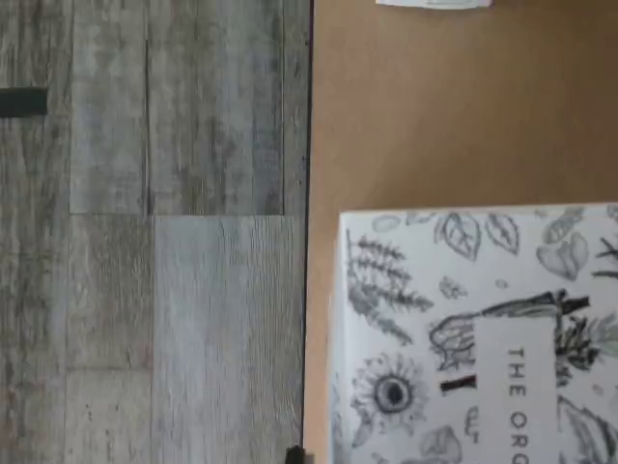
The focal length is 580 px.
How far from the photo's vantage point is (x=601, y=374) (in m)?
0.108

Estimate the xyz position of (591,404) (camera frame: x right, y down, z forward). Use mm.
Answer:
(50, 30, 107)

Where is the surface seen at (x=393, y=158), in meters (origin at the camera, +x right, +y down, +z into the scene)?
(0.039, -0.043, 0.297)

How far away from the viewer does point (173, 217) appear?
1.212 feet

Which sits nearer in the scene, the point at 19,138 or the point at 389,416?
the point at 389,416

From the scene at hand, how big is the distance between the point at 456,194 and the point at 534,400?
19.8 centimetres

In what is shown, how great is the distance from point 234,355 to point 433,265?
0.896ft

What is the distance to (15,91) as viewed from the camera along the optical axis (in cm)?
37.3

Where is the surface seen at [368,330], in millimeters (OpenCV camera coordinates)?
(10, 17, 113)

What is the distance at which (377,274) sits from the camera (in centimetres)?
11.3

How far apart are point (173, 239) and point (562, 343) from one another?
0.966 feet

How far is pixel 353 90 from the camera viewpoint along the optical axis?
298 millimetres

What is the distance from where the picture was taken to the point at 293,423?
365mm

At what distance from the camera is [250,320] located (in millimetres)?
367

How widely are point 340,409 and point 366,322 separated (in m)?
0.024

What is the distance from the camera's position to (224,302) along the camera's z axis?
0.367m

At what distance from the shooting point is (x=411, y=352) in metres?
0.111

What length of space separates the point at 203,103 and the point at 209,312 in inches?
5.22

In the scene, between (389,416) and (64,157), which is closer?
(389,416)

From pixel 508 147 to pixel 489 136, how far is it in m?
0.011
